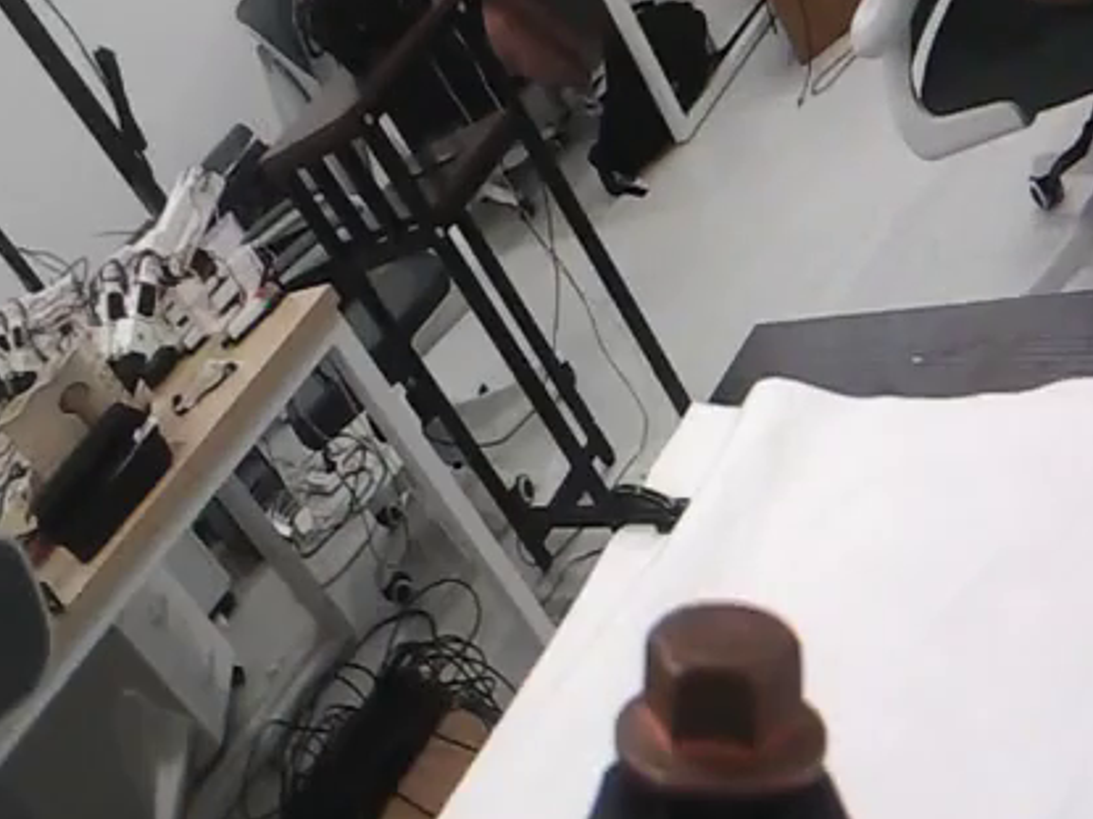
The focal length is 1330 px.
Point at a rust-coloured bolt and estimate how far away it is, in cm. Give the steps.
Location: (722, 722)
Edges: (720, 604), (720, 791)
Size in the image = 791 - 604 = 187 px
Physical size: about 1.6 cm
Distance = focal length * physical size / size in the image = 1330 * 1.6 / 187 = 11.4 cm
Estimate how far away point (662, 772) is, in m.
0.108
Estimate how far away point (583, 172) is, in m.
3.559
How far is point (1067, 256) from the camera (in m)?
2.025
